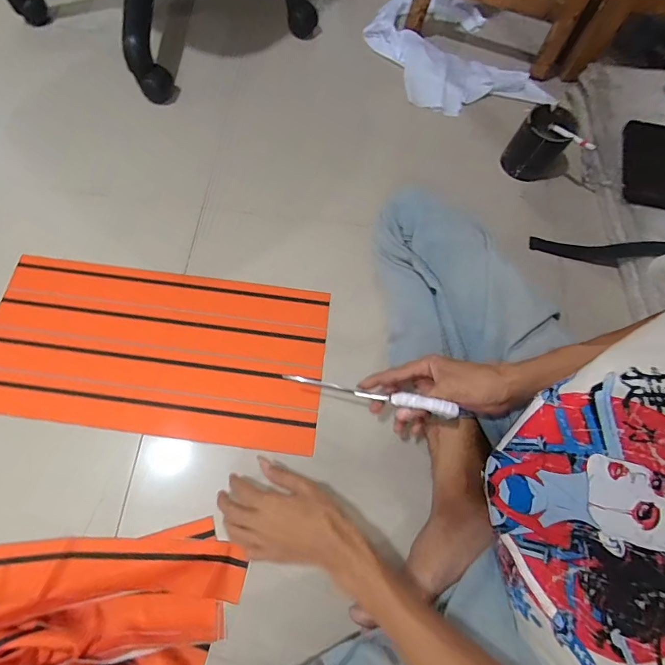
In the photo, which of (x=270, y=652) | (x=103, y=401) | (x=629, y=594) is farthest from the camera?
(x=103, y=401)

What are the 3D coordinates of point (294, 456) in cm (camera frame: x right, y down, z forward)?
(-5.4, 16.2, 54.0)

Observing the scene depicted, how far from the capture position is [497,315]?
0.538 m

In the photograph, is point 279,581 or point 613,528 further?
point 279,581

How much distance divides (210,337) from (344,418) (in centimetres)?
22.5

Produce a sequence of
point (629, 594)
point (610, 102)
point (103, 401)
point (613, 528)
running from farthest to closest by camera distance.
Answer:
1. point (610, 102)
2. point (103, 401)
3. point (613, 528)
4. point (629, 594)

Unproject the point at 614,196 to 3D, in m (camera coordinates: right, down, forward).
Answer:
(0.474, -0.235, 0.717)

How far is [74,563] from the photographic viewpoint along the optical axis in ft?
1.527

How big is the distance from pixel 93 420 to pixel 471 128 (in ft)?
2.746

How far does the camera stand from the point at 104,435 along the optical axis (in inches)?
20.89

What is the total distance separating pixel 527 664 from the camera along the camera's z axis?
40.5cm

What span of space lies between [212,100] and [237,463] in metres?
0.756

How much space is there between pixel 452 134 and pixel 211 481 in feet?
2.483

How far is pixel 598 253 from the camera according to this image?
69.1cm

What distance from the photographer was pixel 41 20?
0.752 meters

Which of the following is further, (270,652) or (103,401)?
(103,401)

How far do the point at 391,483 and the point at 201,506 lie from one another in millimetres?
243

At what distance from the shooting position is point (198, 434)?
53.3cm

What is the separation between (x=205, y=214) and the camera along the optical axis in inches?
26.34

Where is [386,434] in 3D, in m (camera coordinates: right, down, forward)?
(0.069, 0.137, 0.566)

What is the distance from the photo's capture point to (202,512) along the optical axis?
505 millimetres

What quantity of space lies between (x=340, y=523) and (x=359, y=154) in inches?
27.68

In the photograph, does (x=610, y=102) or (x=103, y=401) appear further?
(x=610, y=102)
